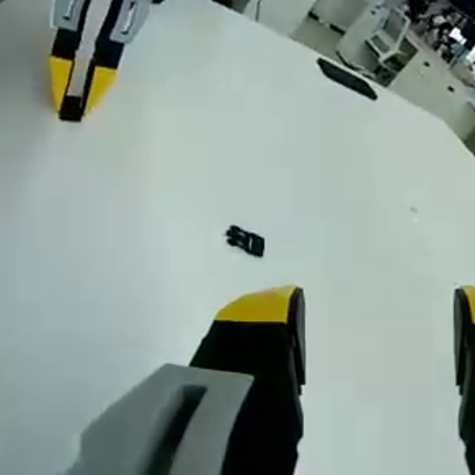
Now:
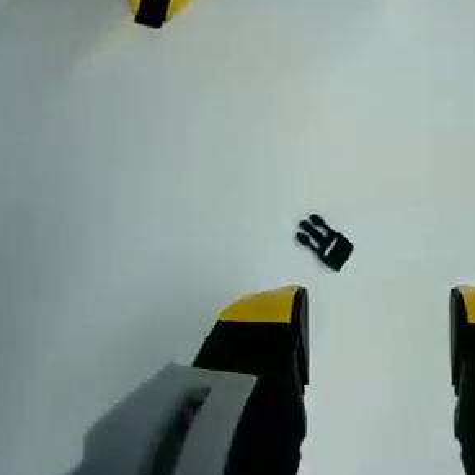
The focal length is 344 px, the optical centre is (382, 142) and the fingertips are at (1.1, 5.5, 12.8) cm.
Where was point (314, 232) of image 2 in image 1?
[237, 236]
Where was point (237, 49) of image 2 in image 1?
[141, 128]
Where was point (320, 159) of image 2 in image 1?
[222, 189]
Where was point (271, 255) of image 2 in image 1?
[209, 259]
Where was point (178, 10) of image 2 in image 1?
[94, 105]
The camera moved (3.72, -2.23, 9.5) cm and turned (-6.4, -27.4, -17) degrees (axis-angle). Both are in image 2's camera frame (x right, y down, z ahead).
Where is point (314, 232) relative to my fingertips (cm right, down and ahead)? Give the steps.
Match in image 1: (237, 236)
Lens distortion: too large to triangulate
Depth ≈ 17.8 cm
Right of the camera ≈ -3.6 cm
Down from the camera ≈ 4.8 cm
From the fingertips = (right, down, depth) − fingertips = (-3.6, 4.8, 17.8) − (1.1, 5.5, 12.8) = (-4.7, -0.7, 5.0) cm
Is that point where the fingertips would close? no
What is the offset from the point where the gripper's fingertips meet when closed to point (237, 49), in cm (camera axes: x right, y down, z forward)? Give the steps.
Match in image 1: (141, 128)
Lens distortion: too large to triangulate
Depth ≈ 20.7 cm
Right of the camera ≈ -9.5 cm
Down from the camera ≈ -6.1 cm
From the fingertips = (right, down, depth) − fingertips = (-9.5, -6.1, 20.7) − (1.1, 5.5, 12.8) = (-10.6, -11.6, 7.9) cm
Is that point where the fingertips would close? no
